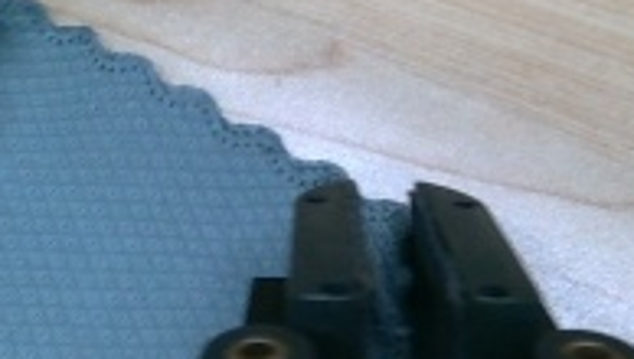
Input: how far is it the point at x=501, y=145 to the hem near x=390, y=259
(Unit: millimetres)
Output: 36 millimetres.
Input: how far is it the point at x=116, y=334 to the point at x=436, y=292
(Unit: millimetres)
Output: 46 millimetres.
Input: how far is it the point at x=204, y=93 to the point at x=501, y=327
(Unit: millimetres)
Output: 67 millimetres.
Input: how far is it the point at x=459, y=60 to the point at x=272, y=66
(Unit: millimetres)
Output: 34 millimetres.
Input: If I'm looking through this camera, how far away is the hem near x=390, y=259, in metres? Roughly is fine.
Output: 0.10 metres.
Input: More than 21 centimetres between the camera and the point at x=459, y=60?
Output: No.
